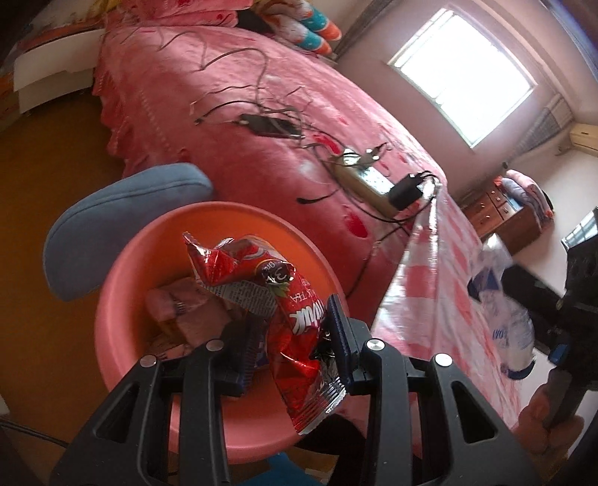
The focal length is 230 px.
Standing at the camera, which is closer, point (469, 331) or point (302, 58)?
point (469, 331)

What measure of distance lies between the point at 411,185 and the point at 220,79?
476 millimetres

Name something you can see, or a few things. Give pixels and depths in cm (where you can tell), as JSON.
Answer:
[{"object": "crumpled red wrapper", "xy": [284, 310], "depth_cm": 8.9}, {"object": "blue cushion", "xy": [123, 209], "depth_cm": 18.4}, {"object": "dark phone-like slab", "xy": [269, 125], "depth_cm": 39.2}, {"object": "brown floor", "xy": [45, 209]}, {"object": "pink basin", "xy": [123, 284], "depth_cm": 12.9}, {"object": "black adapter", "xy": [406, 193], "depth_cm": 39.7}]

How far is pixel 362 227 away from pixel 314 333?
273 mm

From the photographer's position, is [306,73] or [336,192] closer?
[336,192]

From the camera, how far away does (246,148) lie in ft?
1.078

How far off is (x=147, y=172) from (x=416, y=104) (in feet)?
9.304

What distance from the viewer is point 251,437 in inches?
4.90

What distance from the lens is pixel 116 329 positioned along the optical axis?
0.357 ft

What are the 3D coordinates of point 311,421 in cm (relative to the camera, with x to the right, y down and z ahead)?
(0.7, 7.6, 7.7)

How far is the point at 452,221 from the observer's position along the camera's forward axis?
393 mm

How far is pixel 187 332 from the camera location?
23.4 centimetres

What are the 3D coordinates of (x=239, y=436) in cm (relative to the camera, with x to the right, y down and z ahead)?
(-4.3, 14.6, 12.5)

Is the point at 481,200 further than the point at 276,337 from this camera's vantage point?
Yes

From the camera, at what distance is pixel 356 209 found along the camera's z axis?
0.364 meters

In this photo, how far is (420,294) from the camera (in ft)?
0.647

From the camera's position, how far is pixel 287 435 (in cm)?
12.6
